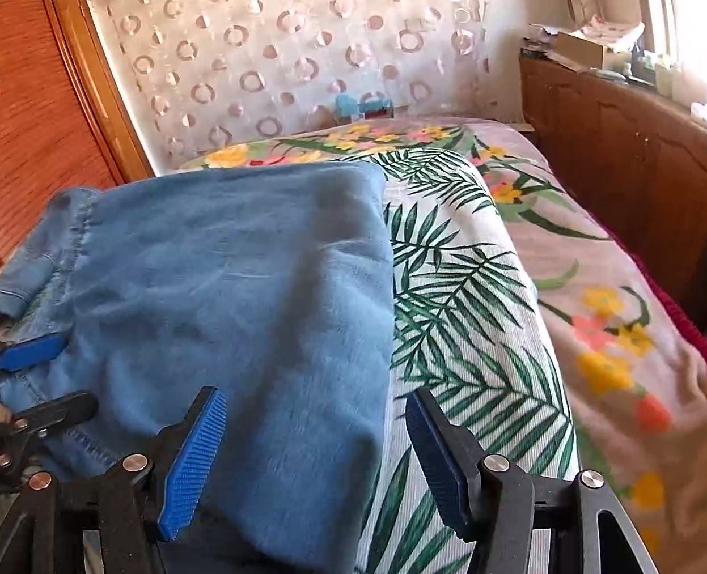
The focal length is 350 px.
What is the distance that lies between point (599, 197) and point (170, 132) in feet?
7.462

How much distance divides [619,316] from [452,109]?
1.638 m

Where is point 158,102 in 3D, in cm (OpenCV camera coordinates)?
(-113.2, -114.7, 172.6)

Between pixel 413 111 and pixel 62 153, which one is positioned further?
pixel 413 111

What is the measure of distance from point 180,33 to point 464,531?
7.387 feet

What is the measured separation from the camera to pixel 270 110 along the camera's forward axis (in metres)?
1.836

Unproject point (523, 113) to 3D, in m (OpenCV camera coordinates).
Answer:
(0.927, -0.937, 1.613)

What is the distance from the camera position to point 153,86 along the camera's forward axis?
5.408 ft

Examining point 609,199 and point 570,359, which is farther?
point 609,199

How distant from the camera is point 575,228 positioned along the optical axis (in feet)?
2.476

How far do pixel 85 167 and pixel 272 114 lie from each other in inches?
43.61

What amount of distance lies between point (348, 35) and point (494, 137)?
3.149 feet

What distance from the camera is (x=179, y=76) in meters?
1.635

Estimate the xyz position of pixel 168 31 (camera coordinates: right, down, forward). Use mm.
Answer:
(-970, -1475, 1437)

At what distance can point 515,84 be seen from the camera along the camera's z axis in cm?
166.2

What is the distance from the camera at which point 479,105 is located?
1.769m

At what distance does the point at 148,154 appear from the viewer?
6.376ft

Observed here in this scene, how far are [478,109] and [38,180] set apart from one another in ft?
6.917

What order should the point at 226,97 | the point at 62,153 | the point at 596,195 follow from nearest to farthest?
the point at 62,153 < the point at 596,195 < the point at 226,97

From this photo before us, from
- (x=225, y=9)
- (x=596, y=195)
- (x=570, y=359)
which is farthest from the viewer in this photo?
(x=225, y=9)

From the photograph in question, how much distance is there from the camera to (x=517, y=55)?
154.9 cm

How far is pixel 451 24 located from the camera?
1482 millimetres

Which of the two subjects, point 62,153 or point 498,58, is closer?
point 62,153
